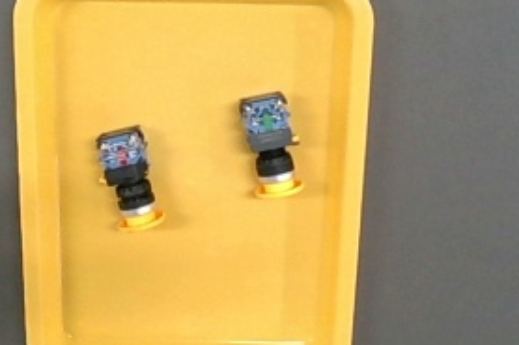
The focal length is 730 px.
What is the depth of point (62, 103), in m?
0.57
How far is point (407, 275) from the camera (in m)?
0.60
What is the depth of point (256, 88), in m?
0.57
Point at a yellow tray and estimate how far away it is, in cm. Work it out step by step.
Pixel: (234, 293)
Endpoints: (22, 175), (361, 181)
Apparent size = sqrt((361 - 22)^2 + (181 - 175)^2) = 339 px
True size ≈ 26.2 cm
Depth = focal length * true size / apparent size = 730 * 26.2 / 339 = 56.4 cm
